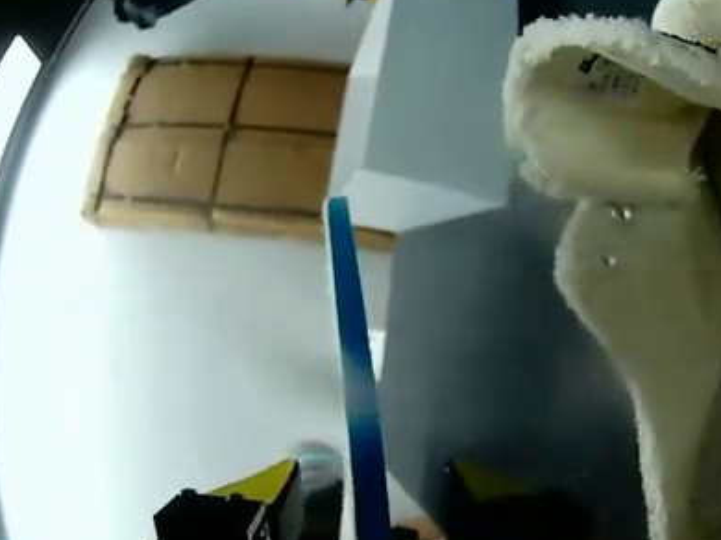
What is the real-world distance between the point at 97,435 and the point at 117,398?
0.211 meters

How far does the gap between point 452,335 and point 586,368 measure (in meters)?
0.221

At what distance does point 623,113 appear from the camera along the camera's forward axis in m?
0.096

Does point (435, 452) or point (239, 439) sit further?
point (239, 439)

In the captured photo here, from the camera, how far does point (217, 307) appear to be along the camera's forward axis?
4.829 ft

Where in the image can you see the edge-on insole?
(354, 350)

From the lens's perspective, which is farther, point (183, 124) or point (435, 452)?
point (183, 124)

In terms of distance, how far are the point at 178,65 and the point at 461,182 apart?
5.534 feet

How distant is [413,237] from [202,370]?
3.782 ft

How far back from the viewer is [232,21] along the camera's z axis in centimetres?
162.3

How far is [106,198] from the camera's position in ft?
4.344

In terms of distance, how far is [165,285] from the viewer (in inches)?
56.86

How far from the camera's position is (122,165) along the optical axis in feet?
4.443

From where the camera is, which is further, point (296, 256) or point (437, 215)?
point (296, 256)

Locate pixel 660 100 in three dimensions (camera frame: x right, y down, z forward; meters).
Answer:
(0.095, -0.059, 0.090)

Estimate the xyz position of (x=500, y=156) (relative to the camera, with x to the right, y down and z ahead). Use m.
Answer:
(0.130, -0.111, 0.347)

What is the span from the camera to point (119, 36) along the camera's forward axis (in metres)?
1.543

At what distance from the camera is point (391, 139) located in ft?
1.071
